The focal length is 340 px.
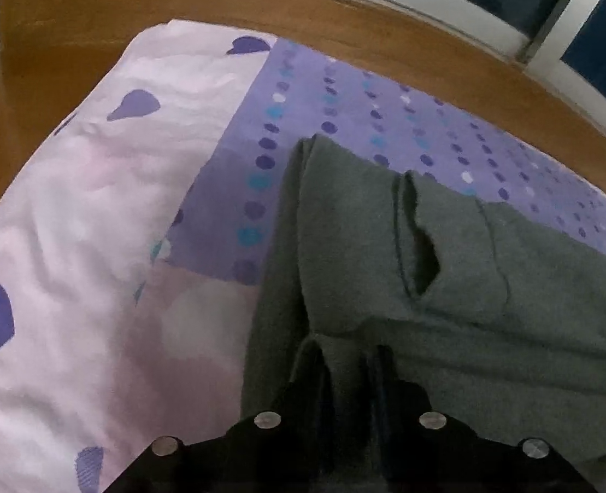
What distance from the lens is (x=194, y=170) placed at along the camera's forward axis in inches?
7.57

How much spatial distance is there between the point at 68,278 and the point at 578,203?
50.5cm

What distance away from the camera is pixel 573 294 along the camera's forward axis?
0.178m

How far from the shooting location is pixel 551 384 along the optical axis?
141 millimetres

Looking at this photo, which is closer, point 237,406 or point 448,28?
point 237,406

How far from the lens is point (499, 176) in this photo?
11.12 inches

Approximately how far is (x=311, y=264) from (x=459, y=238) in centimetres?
8.4

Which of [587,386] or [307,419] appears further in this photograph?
[587,386]

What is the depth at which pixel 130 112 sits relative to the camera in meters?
0.216

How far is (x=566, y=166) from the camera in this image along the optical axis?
1.209 feet

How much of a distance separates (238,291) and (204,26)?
11.73 inches

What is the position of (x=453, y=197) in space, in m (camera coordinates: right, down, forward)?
(0.092, -0.032, 0.193)

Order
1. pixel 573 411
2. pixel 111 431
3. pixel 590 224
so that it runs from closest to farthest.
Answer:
pixel 111 431
pixel 573 411
pixel 590 224

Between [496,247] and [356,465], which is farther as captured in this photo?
[496,247]

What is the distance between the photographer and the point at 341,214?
0.558ft

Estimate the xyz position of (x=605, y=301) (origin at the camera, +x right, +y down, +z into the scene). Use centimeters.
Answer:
(23.7, 4.0, 18.5)

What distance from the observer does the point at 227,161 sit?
202 millimetres

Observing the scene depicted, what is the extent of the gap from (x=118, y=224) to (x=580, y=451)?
28.5 centimetres

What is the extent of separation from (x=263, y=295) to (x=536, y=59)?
1.668ft

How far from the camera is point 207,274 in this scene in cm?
15.4

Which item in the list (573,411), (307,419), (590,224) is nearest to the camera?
(307,419)

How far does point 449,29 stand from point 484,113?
0.380 feet

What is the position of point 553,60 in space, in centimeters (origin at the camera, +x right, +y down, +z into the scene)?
(35.7, -29.2, 34.3)
